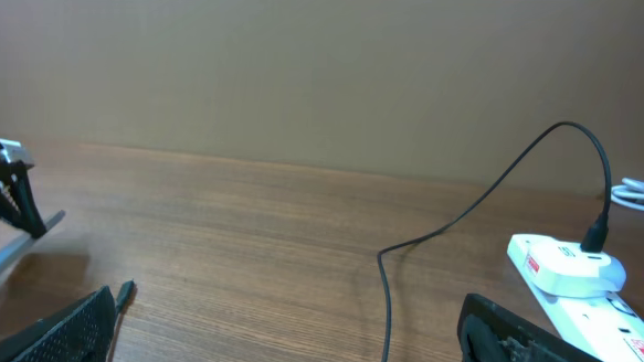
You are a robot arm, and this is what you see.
Input: Robot self-check: advance 3 inches in gripper direction; still short of the white adapter seen at <573, 280>?
Output: Yes.
Input: The white adapter seen at <573, 280>, left of the hand or right of it?
Output: Right.
